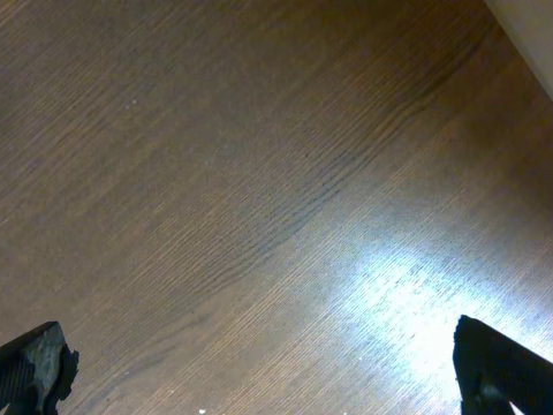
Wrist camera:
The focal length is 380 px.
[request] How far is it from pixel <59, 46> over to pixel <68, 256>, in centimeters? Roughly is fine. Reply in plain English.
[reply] It's about 17cm.
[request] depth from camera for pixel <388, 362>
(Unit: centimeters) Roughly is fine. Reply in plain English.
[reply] Roughly 36cm from the viewpoint.
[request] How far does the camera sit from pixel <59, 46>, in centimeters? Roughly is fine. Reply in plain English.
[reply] It's 28cm away.
